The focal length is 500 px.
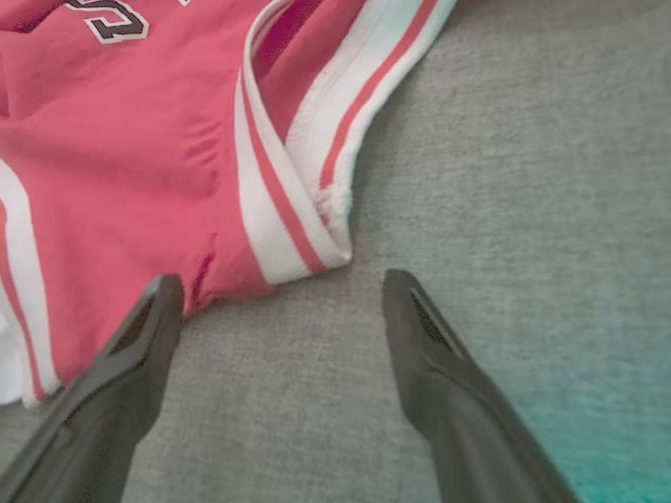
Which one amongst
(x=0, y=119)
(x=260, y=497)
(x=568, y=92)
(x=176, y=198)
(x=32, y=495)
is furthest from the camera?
(x=0, y=119)

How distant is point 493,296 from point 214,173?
78 millimetres

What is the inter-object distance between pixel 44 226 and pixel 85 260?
0.022 metres

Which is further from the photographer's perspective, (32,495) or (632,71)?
(632,71)

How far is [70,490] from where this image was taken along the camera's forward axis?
0.059 m

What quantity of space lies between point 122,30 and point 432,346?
7.28 inches

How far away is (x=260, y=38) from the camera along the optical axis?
139 millimetres

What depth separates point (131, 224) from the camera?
0.133 metres

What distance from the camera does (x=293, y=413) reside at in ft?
0.318

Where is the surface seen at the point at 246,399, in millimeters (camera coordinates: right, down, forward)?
(-19, 31, 102)

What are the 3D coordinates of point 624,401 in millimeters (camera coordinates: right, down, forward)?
(45, 23, 82)

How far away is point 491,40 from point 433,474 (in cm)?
10.4

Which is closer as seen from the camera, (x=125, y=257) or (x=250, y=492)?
(x=250, y=492)

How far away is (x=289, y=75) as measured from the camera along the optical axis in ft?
0.443

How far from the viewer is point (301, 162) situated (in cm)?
12.1

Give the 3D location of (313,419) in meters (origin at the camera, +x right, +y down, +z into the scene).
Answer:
(-0.004, 0.032, 0.095)

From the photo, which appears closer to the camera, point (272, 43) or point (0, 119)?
point (272, 43)

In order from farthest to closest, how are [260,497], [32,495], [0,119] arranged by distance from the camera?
[0,119], [260,497], [32,495]

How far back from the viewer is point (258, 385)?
0.335ft

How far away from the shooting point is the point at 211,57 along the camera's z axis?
0.162 m

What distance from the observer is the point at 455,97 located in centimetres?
12.4

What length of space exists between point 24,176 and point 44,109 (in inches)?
1.43
